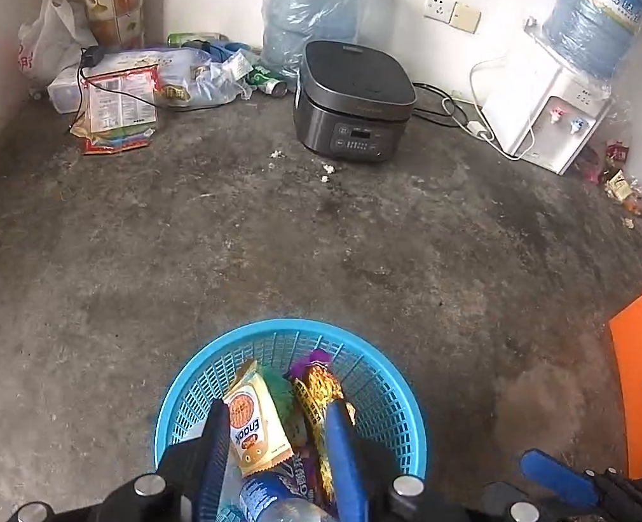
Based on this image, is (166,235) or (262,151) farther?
(262,151)

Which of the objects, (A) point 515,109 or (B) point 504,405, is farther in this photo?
(A) point 515,109

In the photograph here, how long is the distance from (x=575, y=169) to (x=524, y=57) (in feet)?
1.538

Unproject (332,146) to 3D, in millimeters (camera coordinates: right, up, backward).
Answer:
(27, 232, -768)

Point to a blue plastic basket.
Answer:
[392,393]

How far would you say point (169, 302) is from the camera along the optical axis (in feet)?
1.871

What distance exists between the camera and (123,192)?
26.66 inches

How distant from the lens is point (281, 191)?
0.750 meters

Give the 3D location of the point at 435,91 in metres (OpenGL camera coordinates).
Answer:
(0.382, 0.562, -1.167)

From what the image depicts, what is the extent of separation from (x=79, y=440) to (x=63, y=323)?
0.625 feet

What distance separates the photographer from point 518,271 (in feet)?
2.579

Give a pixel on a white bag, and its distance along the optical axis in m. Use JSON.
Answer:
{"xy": [49, 37], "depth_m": 0.696}

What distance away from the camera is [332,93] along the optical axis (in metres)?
0.669

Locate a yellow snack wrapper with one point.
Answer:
[257,431]

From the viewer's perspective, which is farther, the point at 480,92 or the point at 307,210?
the point at 480,92

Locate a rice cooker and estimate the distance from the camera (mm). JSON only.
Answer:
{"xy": [351, 102], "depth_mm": 675}

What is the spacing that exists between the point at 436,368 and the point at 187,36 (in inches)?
44.57

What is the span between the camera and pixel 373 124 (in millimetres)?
717

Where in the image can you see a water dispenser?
[552, 109]

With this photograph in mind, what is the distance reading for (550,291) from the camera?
784 mm

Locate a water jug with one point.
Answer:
(314, 0)

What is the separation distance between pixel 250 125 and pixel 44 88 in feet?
1.925

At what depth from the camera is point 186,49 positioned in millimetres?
875
